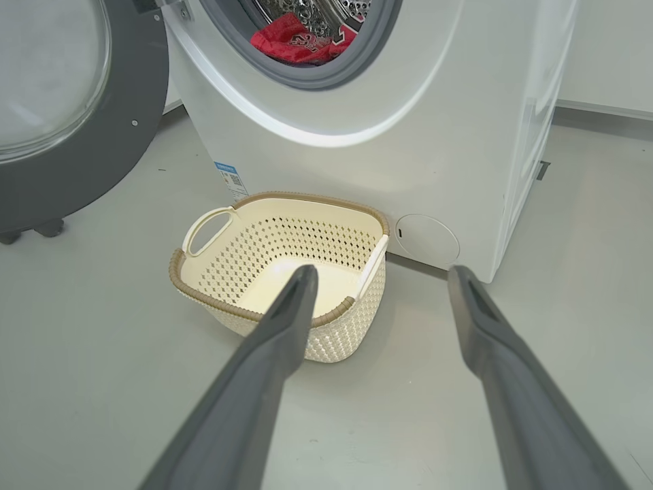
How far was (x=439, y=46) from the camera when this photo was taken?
0.349 m

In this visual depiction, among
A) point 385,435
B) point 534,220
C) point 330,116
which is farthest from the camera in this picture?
point 534,220

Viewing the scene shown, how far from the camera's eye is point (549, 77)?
0.408m

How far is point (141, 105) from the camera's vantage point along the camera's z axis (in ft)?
1.765

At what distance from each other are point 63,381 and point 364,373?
498mm

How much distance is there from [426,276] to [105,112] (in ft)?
1.781

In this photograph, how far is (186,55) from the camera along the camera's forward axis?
1.879ft

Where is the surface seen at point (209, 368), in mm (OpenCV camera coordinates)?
(-182, 193, 529)

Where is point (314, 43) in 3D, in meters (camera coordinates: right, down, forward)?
(-0.016, -0.297, 0.516)

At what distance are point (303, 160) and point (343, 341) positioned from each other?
30.0cm

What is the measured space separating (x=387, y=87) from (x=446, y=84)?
0.085 m

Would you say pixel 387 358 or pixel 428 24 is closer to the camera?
pixel 428 24

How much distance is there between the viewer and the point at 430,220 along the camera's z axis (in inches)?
19.27

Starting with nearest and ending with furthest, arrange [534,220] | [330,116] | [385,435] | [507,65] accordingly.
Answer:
[507,65], [385,435], [330,116], [534,220]

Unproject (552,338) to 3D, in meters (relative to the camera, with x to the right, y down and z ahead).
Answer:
(0.330, 0.136, 0.440)

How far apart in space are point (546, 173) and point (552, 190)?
0.062 m

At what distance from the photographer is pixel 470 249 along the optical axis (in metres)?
0.480

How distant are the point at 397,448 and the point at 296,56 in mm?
549

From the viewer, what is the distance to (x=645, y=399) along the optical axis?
0.350m

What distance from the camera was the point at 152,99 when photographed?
0.549 m

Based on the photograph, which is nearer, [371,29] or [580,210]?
[371,29]

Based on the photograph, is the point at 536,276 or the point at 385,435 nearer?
the point at 385,435

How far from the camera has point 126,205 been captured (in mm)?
983
